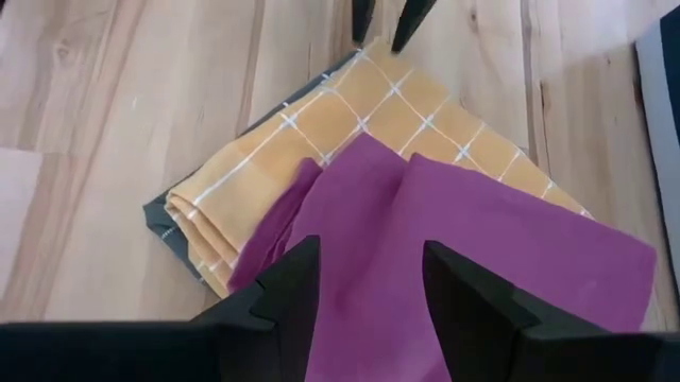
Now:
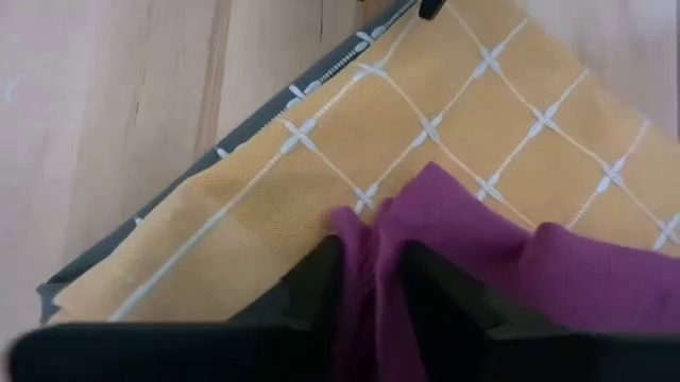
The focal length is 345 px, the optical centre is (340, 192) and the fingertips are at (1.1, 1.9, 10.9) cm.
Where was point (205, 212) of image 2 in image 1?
[239, 158]
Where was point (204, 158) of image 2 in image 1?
[240, 135]
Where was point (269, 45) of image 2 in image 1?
[273, 83]
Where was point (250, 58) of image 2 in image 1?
[263, 90]
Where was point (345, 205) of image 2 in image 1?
[310, 157]
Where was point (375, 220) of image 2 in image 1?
[327, 167]
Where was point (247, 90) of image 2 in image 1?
[262, 106]
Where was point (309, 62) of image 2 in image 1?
[294, 90]
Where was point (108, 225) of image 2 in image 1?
[187, 170]
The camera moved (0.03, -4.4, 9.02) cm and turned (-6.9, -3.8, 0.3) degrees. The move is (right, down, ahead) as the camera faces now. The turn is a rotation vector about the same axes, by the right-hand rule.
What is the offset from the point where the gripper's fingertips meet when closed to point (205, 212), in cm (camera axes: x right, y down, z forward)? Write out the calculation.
In image 1: (239, 158)
Lens distortion: small
Without the rotation = (239, 158) rotated by (6.9, 3.8, -0.3) degrees = (261, 117)
Parallax in y = 117 - 212 = -95 px
Pixels from centre = 117 - 192 = -75 px
Depth = (focal length * move down - pixels from centre * move ahead) / parallax = (345 * (-4.4) - (-75) * 9.02) / (-95) = (-1518 - (-676.5)) / (-95) = -841.5 / (-95) = 8.9 cm
Right of the camera = (x - centre x) * depth / focal length = (205 - 340) * 8.9 / 345 = -3.5 cm
Down from the camera = (y - centre y) * depth / focal length = (212 - 192) * 8.9 / 345 = 0.5 cm
From the fingertips = (right, down, depth) - fingertips = (-3.5, 0.5, 8.9) - (1.1, 1.9, 10.9) = (-4.6, -1.4, -2.0) cm
Between the fingers? no
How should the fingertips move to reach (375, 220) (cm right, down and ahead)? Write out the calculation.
In image 1: (327, 167)
Lens distortion: small
Without the rotation = (327, 167) rotated by (6.9, 3.8, -0.3) degrees = (350, 125)
Parallax in y = 125 - 220 = -95 px
Pixels from centre = 125 - 192 = -67 px
Depth = (focal length * move down - pixels from centre * move ahead) / parallax = (345 * (-4.4) - (-67) * 9.02) / (-95) = (-1518 - (-604.34)) / (-95) = -913.66 / (-95) = 9.6 cm
Right of the camera = (x - centre x) * depth / focal length = (375 - 340) * 9.6 / 345 = 1.0 cm
Down from the camera = (y - centre y) * depth / focal length = (220 - 192) * 9.6 / 345 = 0.8 cm
From the fingertips = (right, down, depth) - fingertips = (1.0, 0.8, 9.6) - (1.1, 1.9, 10.9) = (-0.1, -1.1, -1.3) cm
Between the fingers? maybe
